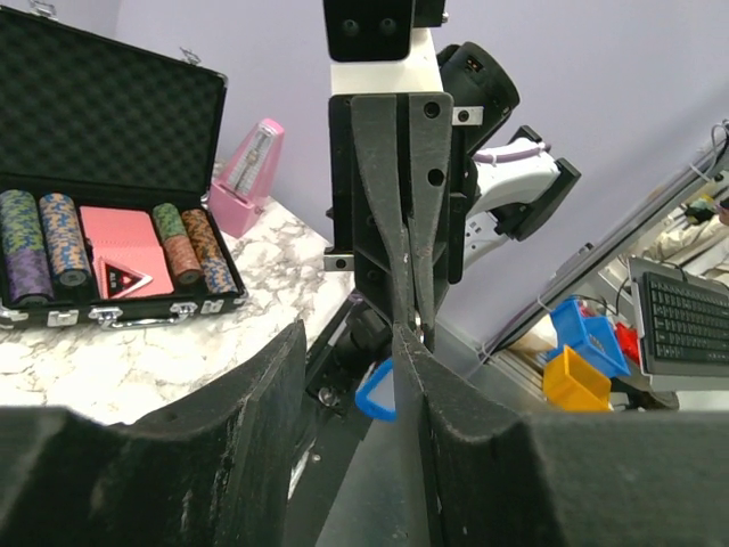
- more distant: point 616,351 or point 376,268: point 616,351
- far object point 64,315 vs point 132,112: point 132,112
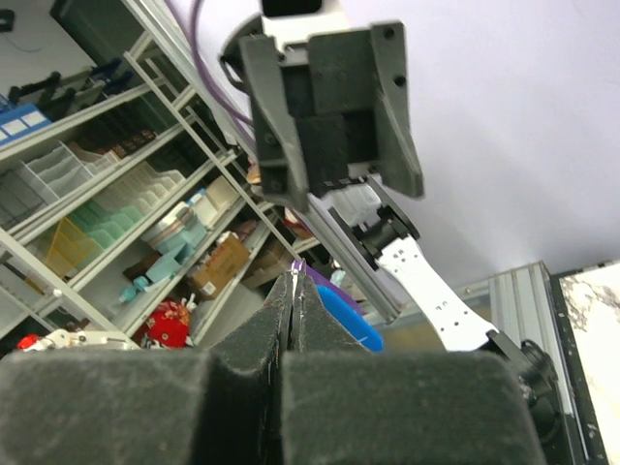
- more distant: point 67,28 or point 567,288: point 67,28
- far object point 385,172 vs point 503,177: point 503,177
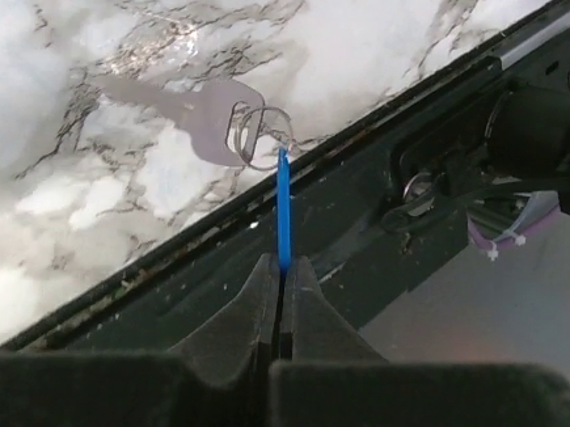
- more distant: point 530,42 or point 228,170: point 530,42
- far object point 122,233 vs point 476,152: point 476,152
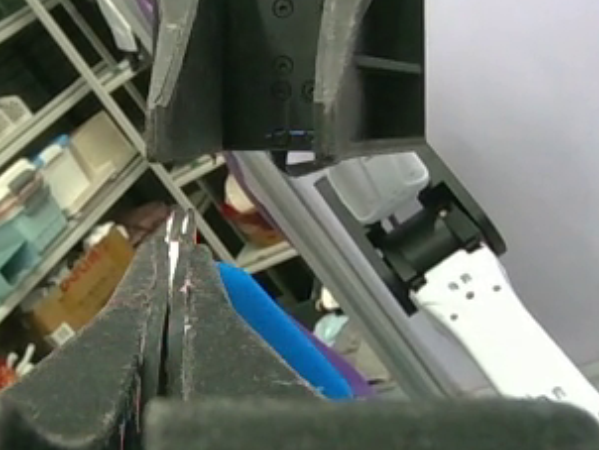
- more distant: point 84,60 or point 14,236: point 84,60
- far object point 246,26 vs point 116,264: point 116,264
